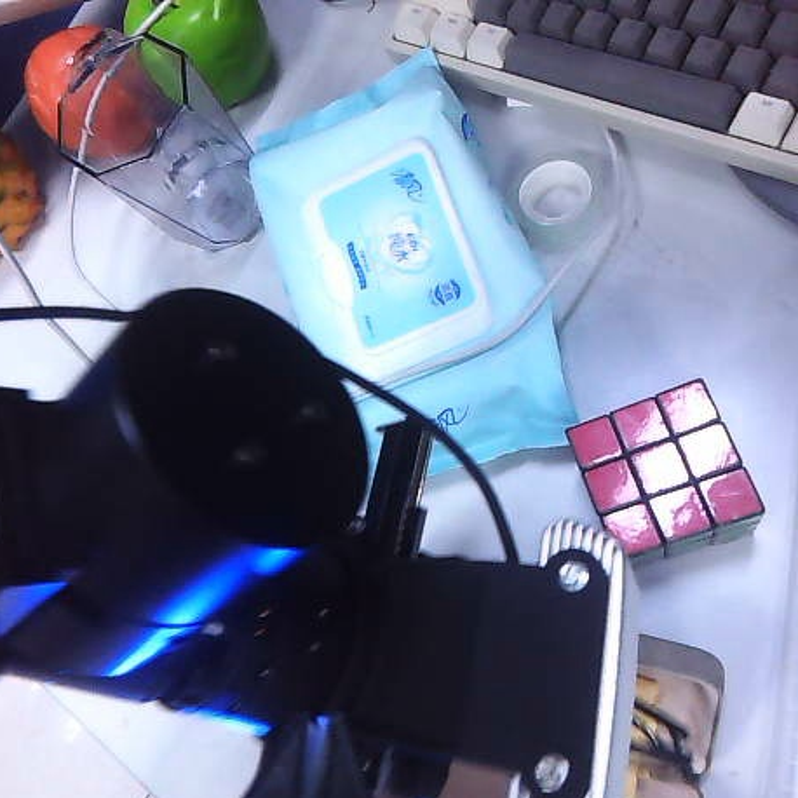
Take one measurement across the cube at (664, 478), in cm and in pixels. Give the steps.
Physical size: about 5.7 cm
Edges: (595, 506), (737, 450)
Size in pixels = sqrt((737 - 595)^2 + (506 - 450)^2) = 153 px
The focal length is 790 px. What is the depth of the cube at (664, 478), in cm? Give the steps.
Depth = focal length * physical size / size in pixels = 790 * 5.7 / 153 = 29.4 cm
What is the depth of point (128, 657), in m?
0.185
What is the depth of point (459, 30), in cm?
42.2
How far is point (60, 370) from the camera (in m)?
0.507
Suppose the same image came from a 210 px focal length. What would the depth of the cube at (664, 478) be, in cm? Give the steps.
Depth = focal length * physical size / size in pixels = 210 * 5.7 / 153 = 7.8 cm
